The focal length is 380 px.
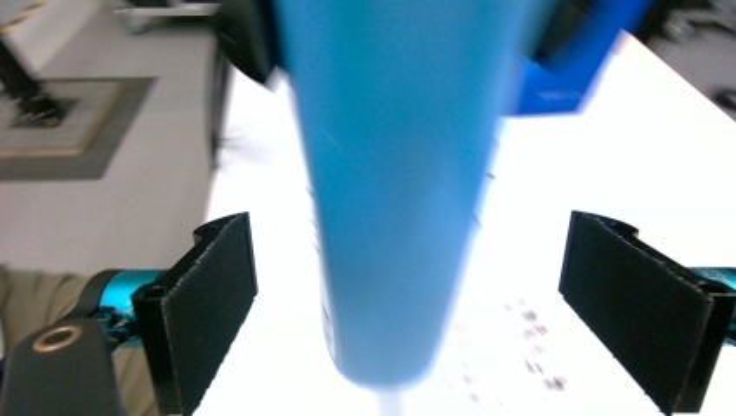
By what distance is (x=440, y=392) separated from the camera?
23.2 centimetres

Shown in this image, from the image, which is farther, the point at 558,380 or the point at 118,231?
the point at 118,231

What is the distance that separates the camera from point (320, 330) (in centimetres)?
25.6

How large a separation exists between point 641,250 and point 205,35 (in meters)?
2.19

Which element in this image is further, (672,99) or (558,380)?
(672,99)

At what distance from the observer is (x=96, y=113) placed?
4.666ft

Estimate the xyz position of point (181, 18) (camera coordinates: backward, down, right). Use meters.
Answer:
(-1.992, -1.009, -0.989)

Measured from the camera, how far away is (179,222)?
1111mm

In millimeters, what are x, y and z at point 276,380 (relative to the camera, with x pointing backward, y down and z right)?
(-235, 108, -57)

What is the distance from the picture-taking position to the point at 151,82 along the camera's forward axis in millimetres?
1592

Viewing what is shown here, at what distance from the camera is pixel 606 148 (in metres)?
0.39

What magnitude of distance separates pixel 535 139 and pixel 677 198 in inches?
5.31

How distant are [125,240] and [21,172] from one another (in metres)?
0.51

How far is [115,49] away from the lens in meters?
1.76

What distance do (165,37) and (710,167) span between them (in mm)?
2158

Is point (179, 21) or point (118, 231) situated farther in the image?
point (179, 21)

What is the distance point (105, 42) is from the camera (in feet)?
5.93

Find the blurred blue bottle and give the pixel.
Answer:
[391, 174]
